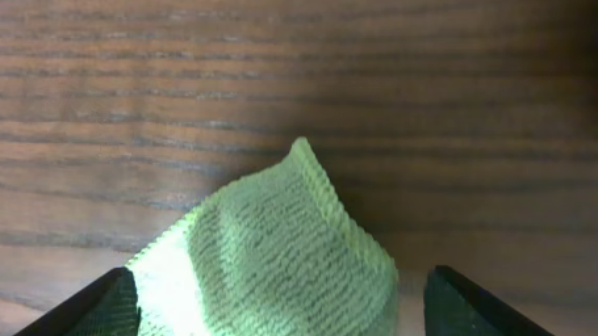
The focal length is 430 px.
Prompt: Estimate depth: pixel (426,3). No need to be exact. Don't use digits.
Response: eleven centimetres

Prompt: What is the distance between the camera and pixel (326,75)? No need to be exact. Don't use digits.
Response: eleven centimetres

Prompt: Give the 3D distance separating pixel (74,299) and pixel (381,139). No need to be exact. Don't use digits.
Response: eight centimetres

Prompt: How much distance separates the camera from pixel (74,299)? No need to be exact. Don't use digits.
Response: eight centimetres

Prompt: distance camera pixel (391,250)
No need to be exact. Don't use digits.
Response: eleven centimetres

Prompt: Please compute the straight-line distance between pixel (44,146) and pixel (326,75). No need to be exact. Don't use digits.
Response: nine centimetres

Prompt: Report the depth value at pixel (381,139). No need to be exact. Don't use digits.
Response: eleven centimetres

Prompt: Work out how far pixel (33,158) is from the camera's viewpoint. No need to be exact. Don't use digits.
Response: thirteen centimetres

